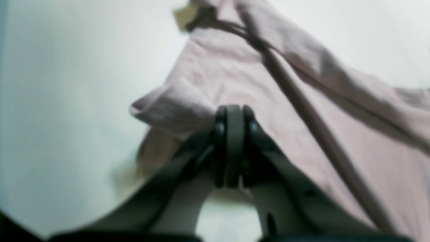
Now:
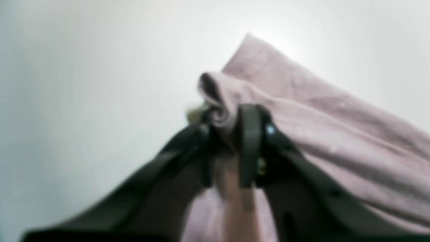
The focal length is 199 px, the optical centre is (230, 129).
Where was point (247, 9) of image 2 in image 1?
out of view
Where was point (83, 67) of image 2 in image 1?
out of view
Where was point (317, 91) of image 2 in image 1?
[225, 12]
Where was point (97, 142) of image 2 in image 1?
[83, 12]
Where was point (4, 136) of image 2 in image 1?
out of view
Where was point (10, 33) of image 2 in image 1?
out of view
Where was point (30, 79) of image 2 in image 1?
out of view
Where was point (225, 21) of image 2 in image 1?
out of view
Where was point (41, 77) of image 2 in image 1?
out of view
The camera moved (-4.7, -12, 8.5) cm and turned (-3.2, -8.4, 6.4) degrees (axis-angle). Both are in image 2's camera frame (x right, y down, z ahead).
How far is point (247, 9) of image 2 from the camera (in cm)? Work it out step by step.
In image 1: out of view, so can't triangulate
Estimated depth: about 13.7 cm
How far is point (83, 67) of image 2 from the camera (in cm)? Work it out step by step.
In image 1: out of view, so can't triangulate
Estimated depth: about 12.5 cm
